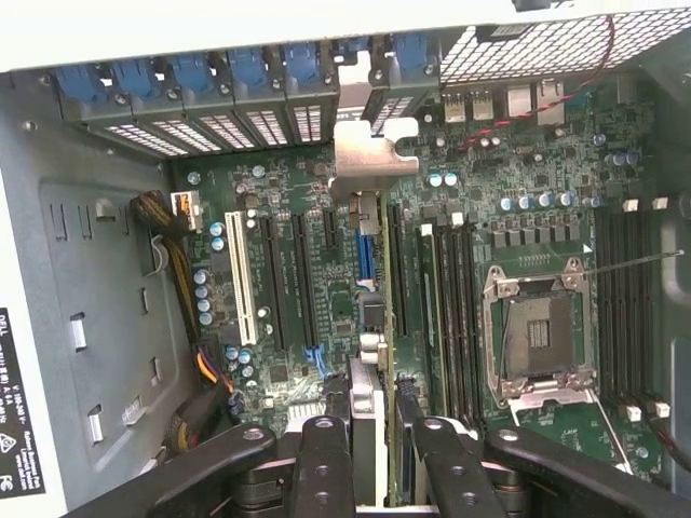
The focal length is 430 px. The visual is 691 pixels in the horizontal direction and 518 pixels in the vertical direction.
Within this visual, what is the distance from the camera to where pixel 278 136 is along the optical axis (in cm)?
23.8

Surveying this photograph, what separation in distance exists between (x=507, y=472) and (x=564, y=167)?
0.806ft

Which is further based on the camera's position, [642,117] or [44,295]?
[642,117]

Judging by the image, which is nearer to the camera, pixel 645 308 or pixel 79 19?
pixel 79 19

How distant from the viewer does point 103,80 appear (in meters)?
0.16

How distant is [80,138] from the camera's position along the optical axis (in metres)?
0.18

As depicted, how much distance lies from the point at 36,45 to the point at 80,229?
0.237 ft

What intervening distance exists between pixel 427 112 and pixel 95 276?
0.676 feet

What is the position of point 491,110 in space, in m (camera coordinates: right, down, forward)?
(0.091, -0.095, 0.262)

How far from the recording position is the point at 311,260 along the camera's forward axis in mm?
282

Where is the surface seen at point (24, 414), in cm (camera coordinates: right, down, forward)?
(-10.6, 5.0, 13.9)

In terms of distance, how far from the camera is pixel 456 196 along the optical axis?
0.28 meters

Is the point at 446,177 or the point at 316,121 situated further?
the point at 446,177

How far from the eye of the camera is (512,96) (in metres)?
0.25

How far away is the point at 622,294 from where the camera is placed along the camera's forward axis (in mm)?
293

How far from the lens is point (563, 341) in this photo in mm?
295

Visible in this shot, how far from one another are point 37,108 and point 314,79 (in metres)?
0.10

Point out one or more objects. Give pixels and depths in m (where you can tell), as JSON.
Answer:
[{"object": "gpu", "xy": [366, 313]}, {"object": "green motherboard", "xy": [541, 183], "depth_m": 0.283}]
